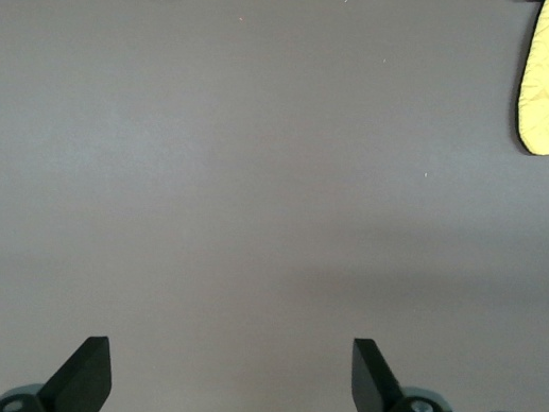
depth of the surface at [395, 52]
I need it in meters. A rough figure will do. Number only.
0.61
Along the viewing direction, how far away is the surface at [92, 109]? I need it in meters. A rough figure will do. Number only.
0.58
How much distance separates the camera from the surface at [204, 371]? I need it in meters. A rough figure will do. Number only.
0.61
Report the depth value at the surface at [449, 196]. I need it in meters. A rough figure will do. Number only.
0.63
